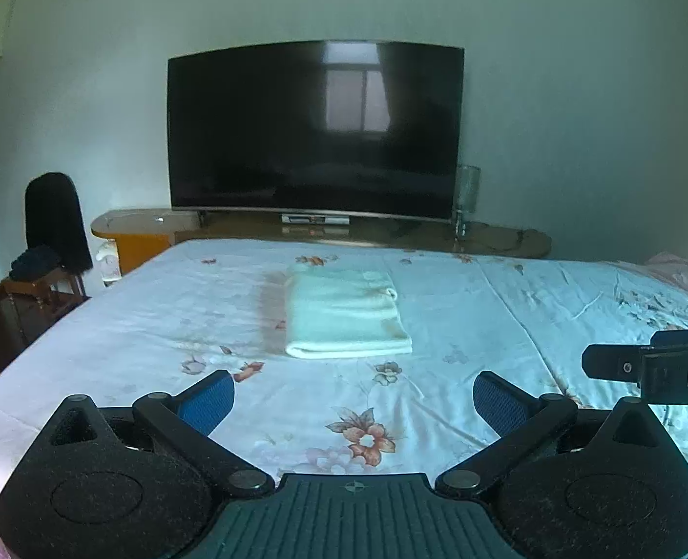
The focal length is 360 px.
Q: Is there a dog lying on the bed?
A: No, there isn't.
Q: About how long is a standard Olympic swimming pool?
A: An Olympic swimming pool is 50 metres long.
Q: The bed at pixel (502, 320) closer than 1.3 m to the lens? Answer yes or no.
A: yes
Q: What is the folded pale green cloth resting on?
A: The flowered bed sheet.
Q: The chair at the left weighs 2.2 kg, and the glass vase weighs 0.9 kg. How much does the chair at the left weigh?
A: 2.2 kg
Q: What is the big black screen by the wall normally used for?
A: It is normally used for watching programmes and films.
